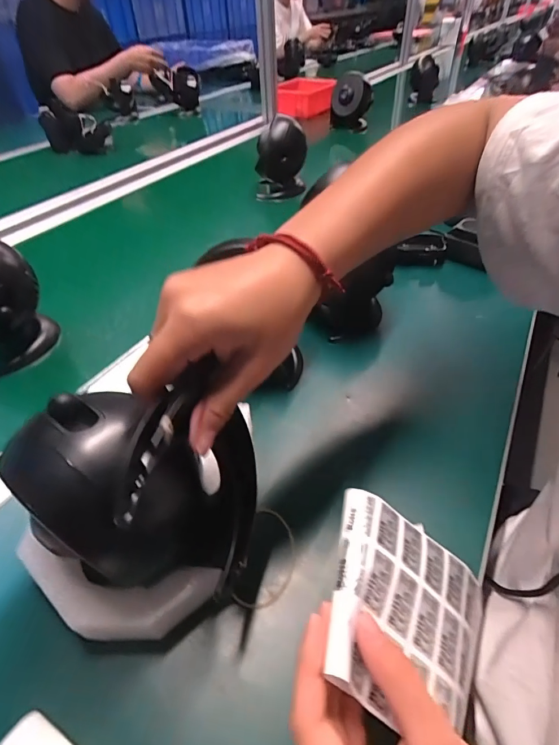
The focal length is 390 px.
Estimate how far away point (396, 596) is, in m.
0.211
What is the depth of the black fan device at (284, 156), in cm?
78.4
